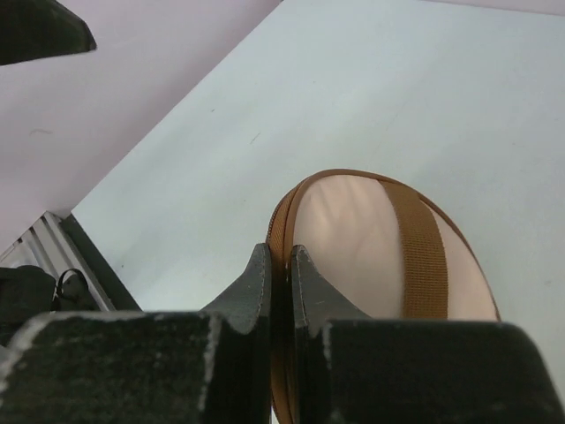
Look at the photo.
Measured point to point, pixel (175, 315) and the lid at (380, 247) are 6.6 in apart.
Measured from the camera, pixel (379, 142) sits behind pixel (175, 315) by 17.9 in.
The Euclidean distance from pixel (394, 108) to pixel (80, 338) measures 21.2 in.
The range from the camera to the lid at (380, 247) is 7.6 in.
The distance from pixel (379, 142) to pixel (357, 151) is 1.3 in.
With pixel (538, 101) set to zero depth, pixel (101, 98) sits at 9.3 in.
